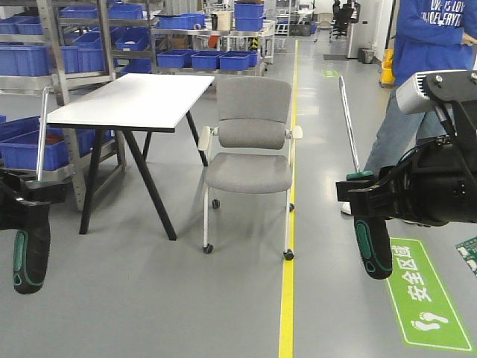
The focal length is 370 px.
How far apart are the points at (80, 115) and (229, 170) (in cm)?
85.0
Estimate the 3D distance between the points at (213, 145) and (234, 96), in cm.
32.5
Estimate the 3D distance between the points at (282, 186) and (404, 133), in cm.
87.9
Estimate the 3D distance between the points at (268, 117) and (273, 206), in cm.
70.0
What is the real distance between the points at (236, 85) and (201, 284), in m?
1.161
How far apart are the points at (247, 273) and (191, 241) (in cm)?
42.0
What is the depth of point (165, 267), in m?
1.974
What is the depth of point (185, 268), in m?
1.944
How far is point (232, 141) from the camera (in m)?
2.240
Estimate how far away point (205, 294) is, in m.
1.779
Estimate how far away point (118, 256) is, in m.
2.011
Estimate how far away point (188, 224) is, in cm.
228.0
